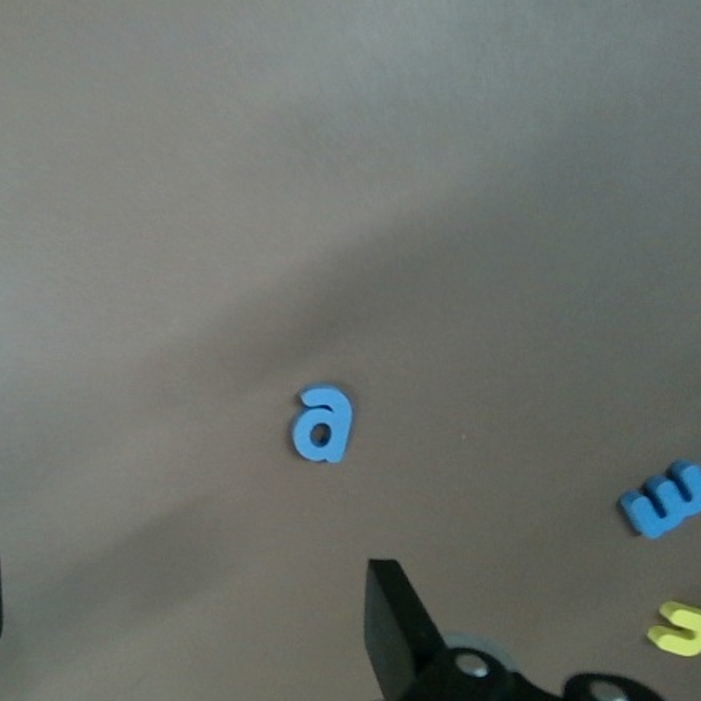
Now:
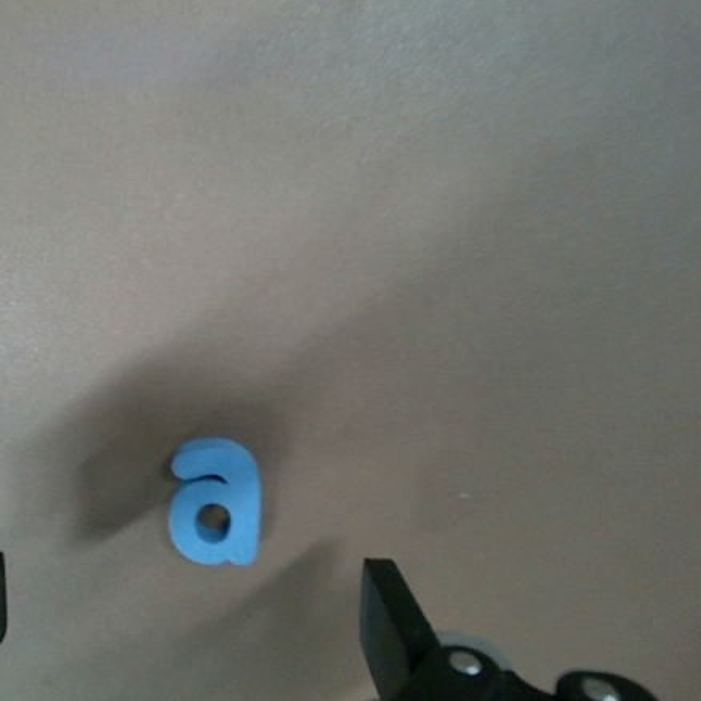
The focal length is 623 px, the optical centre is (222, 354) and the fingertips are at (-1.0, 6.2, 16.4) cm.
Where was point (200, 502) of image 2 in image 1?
[314, 421]
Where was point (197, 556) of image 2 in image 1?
[307, 454]
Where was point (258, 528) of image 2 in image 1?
[346, 441]
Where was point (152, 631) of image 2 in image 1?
[270, 500]
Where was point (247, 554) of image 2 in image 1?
[338, 456]
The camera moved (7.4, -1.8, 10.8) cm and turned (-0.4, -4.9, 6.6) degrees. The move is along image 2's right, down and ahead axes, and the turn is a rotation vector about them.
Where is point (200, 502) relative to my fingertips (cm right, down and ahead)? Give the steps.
Same point in image 1: (314, 421)
Lens distortion: small
Without the rotation = (314, 421) rotated by (0.4, 4.9, -6.6) degrees = (376, 403)
Disparity in x = 376 - 200 = 176 px
Pixels from centre = 376 - 222 = 154 px
Depth = (focal length * move right - pixels from centre * move ahead) / disparity = (623 * 7.4 - 154 * 10.8) / 176 = (4610.2 - 1663.2) / 176 = 2947 / 176 = 16.7 cm
Right of the camera = (x - centre x) * depth / focal length = (200 - 222) * 16.7 / 623 = -0.6 cm
Down from the camera = (y - centre y) * depth / focal length = (502 - 354) * 16.7 / 623 = 4.0 cm
Offset = (right, down, depth) - fingertips = (-0.6, 4.0, 16.7) - (-1.0, 6.2, 16.4) = (0.4, -2.2, 0.3) cm
Between the fingers? no
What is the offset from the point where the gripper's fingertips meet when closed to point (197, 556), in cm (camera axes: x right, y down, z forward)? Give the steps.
Same point in image 1: (307, 454)
Lens distortion: small
Without the rotation = (307, 454) rotated by (0.4, 4.9, -6.6) degrees = (373, 437)
Disparity in x = 373 - 197 = 176 px
Pixels from centre = 373 - 222 = 151 px
Depth = (focal length * move right - pixels from centre * move ahead) / disparity = (623 * 7.4 - 151 * 10.8) / 176 = (4610.2 - 1630.8) / 176 = 2979.4 / 176 = 16.9 cm
Right of the camera = (x - centre x) * depth / focal length = (197 - 222) * 16.9 / 623 = -0.7 cm
Down from the camera = (y - centre y) * depth / focal length = (556 - 354) * 16.9 / 623 = 5.5 cm
Offset = (right, down, depth) - fingertips = (-0.7, 5.5, 16.9) - (-1.0, 6.2, 16.4) = (0.3, -0.7, 0.5) cm
Between the fingers? maybe
